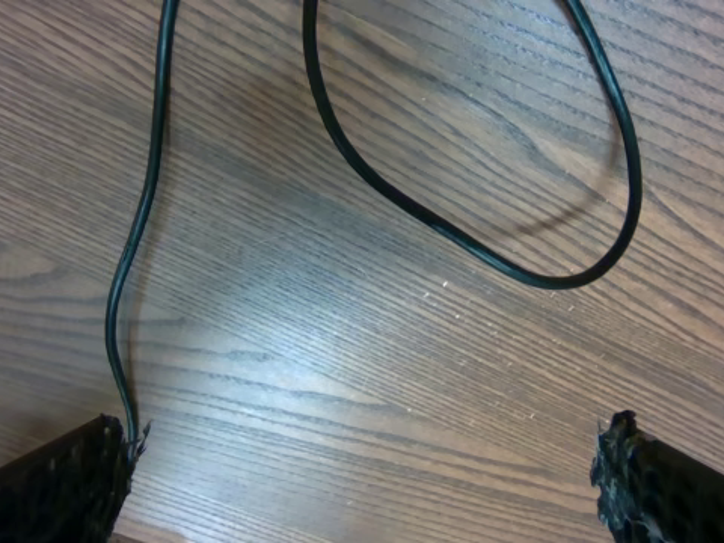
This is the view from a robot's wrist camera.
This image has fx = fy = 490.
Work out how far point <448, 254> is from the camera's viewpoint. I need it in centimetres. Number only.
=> 23.3
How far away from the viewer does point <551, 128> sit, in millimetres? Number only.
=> 207
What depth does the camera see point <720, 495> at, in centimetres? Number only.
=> 6.5
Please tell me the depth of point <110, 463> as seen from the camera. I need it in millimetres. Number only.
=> 90
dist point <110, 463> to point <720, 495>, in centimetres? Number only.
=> 9.9
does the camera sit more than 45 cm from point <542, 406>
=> no
